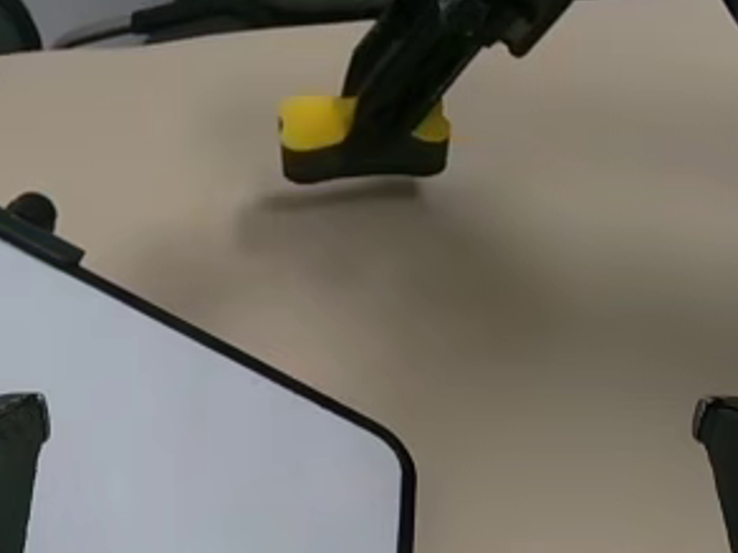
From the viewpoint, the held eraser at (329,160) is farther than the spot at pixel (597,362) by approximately 8.0 centimeters.
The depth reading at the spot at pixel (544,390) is 33.2 centimeters.
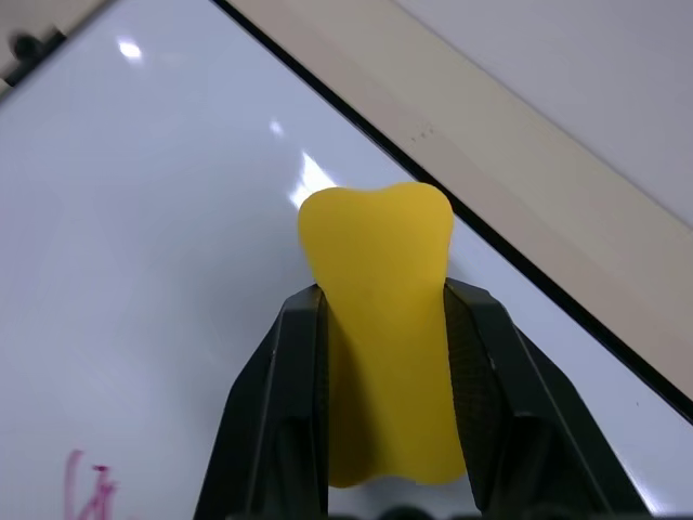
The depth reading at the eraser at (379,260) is 9.5 centimeters.
